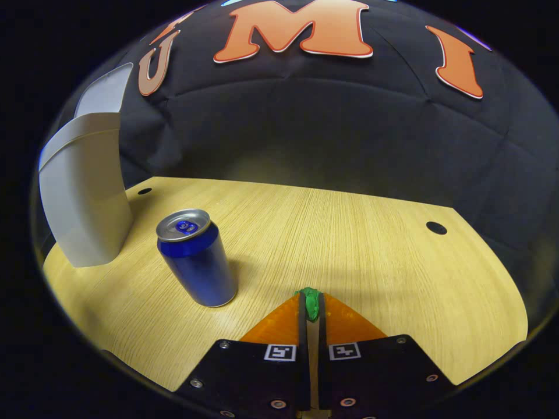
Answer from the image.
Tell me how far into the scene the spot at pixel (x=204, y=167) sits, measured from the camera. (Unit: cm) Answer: 51.5 cm
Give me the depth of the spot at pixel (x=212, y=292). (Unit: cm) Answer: 15.9 cm
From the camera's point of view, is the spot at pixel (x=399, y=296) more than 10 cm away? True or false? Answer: true
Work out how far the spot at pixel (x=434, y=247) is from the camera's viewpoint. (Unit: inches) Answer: 9.6 in
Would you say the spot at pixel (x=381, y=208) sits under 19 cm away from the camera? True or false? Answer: false
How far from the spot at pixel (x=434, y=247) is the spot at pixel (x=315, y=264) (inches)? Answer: 9.1 in
